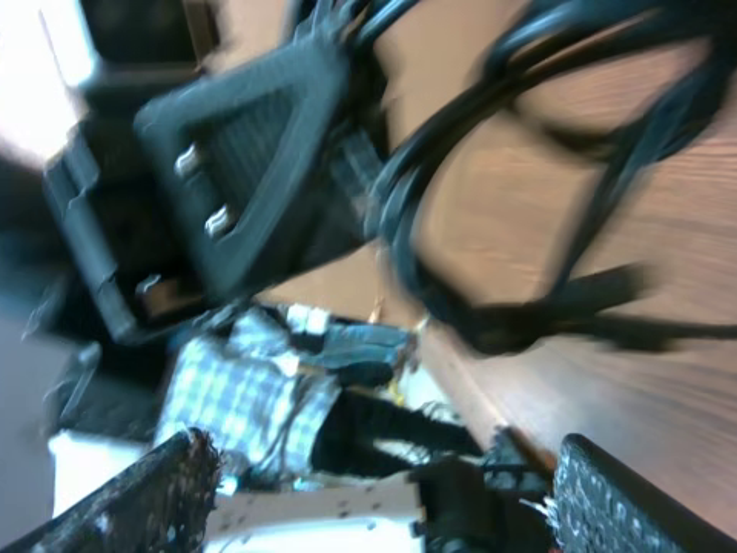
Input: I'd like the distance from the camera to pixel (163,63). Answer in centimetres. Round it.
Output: Looks like 18 cm.
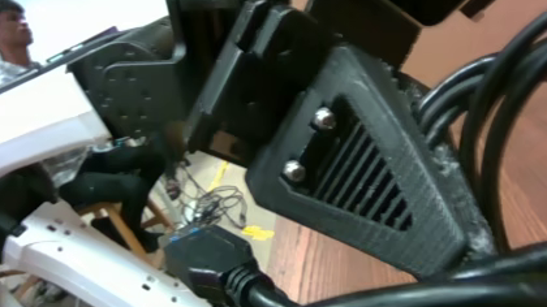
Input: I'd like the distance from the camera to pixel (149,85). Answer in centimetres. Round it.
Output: Looks like 25 cm.
